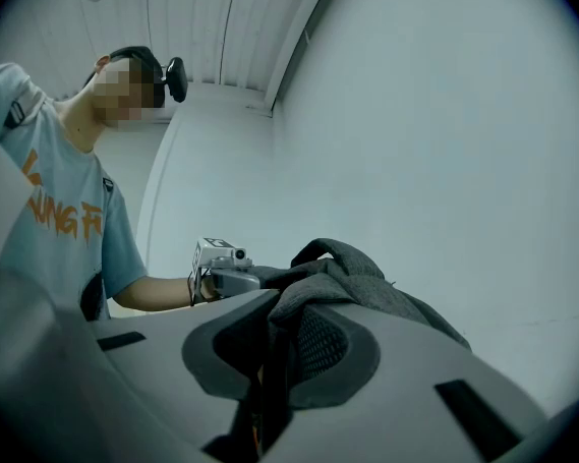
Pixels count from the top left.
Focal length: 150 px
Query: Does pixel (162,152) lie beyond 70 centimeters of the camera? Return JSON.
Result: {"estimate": true}
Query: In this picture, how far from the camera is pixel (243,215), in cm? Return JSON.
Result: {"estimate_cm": 117.7}
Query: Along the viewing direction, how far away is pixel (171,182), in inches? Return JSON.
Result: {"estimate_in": 39.1}
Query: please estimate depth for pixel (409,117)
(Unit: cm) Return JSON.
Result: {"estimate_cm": 31.0}
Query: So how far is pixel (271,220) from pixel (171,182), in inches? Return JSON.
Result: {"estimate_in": 34.2}
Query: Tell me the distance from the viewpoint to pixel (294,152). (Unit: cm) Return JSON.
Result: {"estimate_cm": 105.8}
